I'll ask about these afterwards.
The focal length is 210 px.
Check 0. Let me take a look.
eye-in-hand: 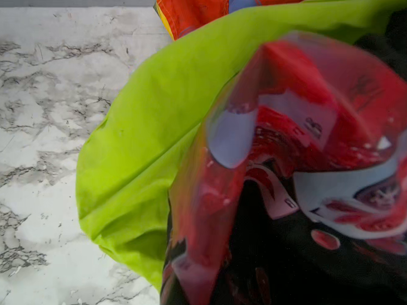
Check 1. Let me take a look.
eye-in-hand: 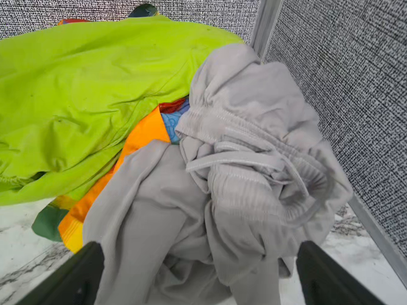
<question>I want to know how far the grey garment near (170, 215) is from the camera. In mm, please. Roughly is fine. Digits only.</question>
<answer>173</answer>
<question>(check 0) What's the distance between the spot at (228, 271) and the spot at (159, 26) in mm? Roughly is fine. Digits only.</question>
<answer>277</answer>
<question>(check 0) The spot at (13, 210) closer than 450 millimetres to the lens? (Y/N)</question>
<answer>Y.</answer>
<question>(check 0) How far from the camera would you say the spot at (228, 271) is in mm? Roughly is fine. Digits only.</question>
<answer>94</answer>
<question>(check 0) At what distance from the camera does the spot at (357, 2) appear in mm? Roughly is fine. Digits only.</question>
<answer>152</answer>
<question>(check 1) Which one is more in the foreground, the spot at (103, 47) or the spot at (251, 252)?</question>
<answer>spot at (251, 252)</answer>
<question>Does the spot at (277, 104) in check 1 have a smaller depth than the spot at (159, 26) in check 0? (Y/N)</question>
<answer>Y.</answer>
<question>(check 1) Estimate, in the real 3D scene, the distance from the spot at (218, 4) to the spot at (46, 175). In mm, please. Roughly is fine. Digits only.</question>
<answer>437</answer>
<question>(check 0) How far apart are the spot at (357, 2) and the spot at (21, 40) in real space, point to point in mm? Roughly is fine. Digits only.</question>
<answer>401</answer>
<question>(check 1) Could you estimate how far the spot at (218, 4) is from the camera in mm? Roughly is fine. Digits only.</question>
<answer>429</answer>
